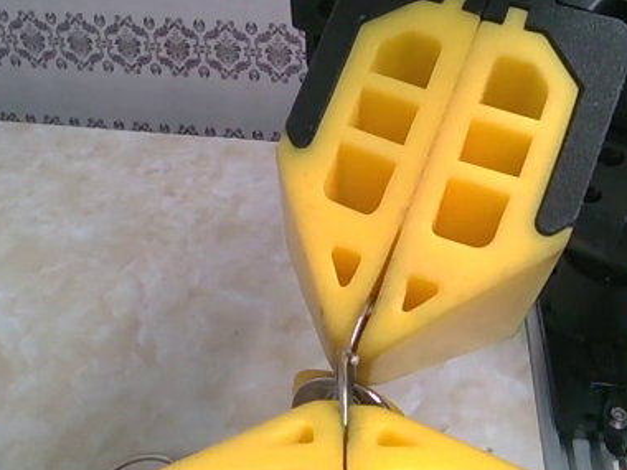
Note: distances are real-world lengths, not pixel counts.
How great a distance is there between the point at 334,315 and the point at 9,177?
2.090 feet

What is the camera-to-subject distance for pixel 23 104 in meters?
0.83

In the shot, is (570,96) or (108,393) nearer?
(570,96)

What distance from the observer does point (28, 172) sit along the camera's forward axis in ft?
2.18

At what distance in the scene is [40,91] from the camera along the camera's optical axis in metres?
0.81

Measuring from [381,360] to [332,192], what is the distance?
30 mm

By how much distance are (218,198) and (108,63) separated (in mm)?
276

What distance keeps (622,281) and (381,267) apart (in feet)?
1.14

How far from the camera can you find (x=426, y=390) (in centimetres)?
43.3

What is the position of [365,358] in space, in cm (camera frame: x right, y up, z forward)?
(0.8, -1.9, 10.3)

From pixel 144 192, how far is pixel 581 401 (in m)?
0.42

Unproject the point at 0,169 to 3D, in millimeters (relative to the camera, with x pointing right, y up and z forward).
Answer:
(-318, 68, 669)

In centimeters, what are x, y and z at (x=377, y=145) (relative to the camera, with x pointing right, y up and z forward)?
(1.1, 1.5, 10.8)

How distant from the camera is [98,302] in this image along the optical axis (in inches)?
19.95

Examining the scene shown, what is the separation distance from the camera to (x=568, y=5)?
0.11 m

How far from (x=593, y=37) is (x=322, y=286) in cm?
6.2

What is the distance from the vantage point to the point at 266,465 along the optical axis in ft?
0.25

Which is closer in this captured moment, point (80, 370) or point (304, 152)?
point (304, 152)

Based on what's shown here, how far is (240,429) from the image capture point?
412 millimetres

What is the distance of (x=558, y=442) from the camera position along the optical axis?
1.307ft

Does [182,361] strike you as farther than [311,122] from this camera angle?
Yes

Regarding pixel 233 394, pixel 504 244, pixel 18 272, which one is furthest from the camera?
pixel 18 272

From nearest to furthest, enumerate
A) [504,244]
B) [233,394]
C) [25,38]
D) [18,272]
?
1. [504,244]
2. [233,394]
3. [18,272]
4. [25,38]
